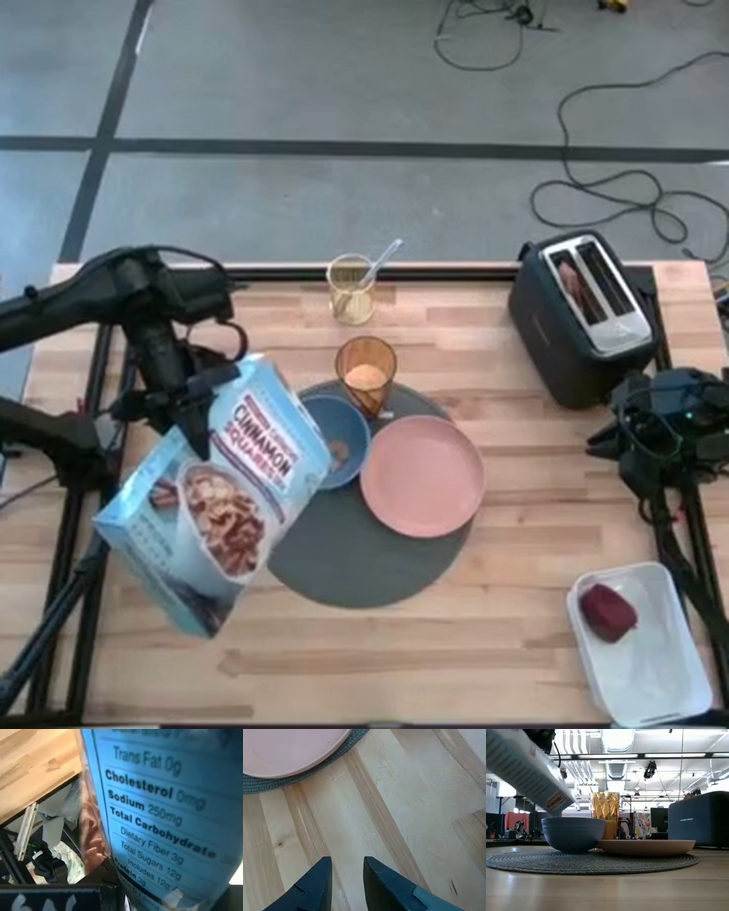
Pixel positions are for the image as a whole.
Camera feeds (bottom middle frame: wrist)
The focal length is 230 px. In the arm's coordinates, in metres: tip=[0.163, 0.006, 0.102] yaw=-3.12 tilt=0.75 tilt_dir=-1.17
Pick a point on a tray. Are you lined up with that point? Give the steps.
Tray: at (288, 739)
Spot straight below the gripper: (382, 888)
Error right in the picture ≈ -0.101 m
Error up in the picture ≈ 0.182 m
Picture right, in the arm's axes = (cos(yaw), sin(yaw)) = (cos(-3.12), sin(-3.12)) = (-1.000, -0.022)
Picture up, in the arm's axes = (-sin(yaw), cos(yaw)) = (0.022, -1.000)
Move = error right * picture right + error up * picture up = -0.101 * (-1.000, -0.022) + 0.182 * (0.022, -1.000) = (0.105, -0.180) m
New position = tip + move = (0.163, 0.006) + (0.105, -0.180) = (0.268, -0.174) m
Distance to move = sqrt(0.105^2 + (-0.180)^2) = 0.208 m
Lined up (within 0.02 m)? 0.208 >= 0.02, so no
